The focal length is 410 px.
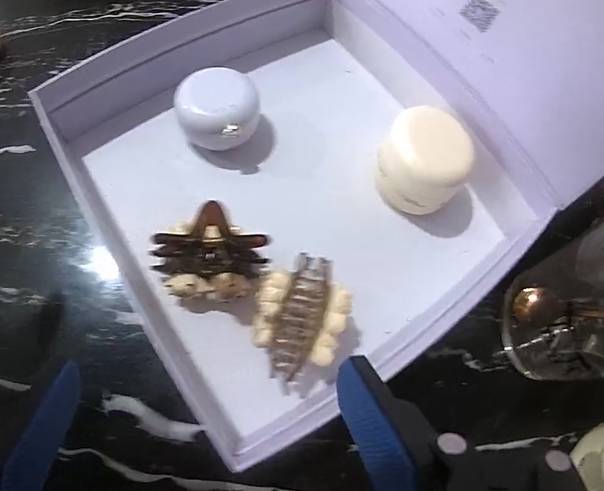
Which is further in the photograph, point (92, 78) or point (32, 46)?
point (32, 46)

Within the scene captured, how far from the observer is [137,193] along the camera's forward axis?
23.3cm

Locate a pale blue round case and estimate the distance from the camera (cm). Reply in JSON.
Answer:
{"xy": [218, 117], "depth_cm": 21.8}

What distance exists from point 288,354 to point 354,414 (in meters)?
0.084

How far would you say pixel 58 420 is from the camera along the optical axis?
0.083 m

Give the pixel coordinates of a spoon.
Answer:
(597,316)

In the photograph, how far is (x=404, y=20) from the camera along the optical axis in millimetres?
237

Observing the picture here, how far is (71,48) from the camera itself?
0.269 metres

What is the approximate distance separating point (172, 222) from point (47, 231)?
0.268ft

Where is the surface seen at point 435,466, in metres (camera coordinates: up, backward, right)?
(-0.046, -0.076, 0.031)

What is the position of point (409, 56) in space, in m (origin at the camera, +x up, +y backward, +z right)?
(0.126, -0.252, 0.079)

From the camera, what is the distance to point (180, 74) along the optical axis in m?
0.253

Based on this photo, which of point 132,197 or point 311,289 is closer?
point 311,289

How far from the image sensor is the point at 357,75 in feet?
0.954

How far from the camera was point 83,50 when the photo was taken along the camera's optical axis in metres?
0.270

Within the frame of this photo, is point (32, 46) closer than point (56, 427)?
No

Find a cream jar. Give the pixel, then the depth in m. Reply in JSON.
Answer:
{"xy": [425, 170], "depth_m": 0.214}

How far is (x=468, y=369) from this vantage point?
0.770 ft

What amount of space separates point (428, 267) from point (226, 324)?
0.420 ft

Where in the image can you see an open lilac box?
(105, 203)

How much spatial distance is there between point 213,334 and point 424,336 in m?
0.111
